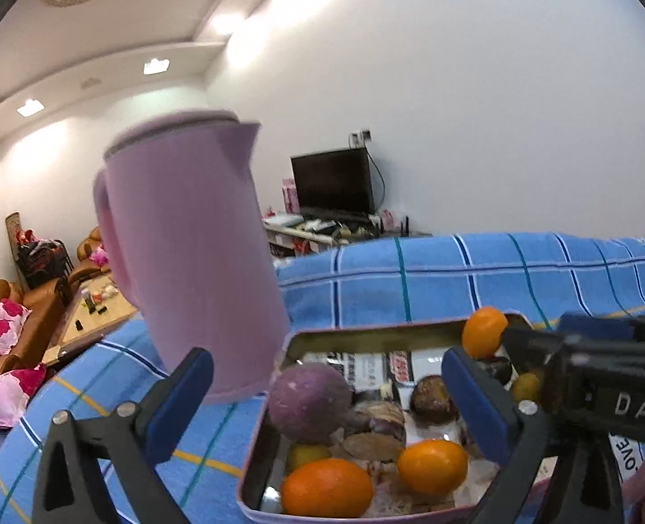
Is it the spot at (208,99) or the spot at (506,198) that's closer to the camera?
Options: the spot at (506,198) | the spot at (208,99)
the spot at (506,198)
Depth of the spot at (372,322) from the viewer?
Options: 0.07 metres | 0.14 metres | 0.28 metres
0.28 metres
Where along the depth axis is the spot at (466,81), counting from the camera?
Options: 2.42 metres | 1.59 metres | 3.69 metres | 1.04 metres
1.04 metres
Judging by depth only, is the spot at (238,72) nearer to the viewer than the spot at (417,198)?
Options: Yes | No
No
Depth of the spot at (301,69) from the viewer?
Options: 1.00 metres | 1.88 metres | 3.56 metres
1.88 metres
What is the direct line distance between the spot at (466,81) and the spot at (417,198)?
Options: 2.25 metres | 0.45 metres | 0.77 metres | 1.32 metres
0.77 metres
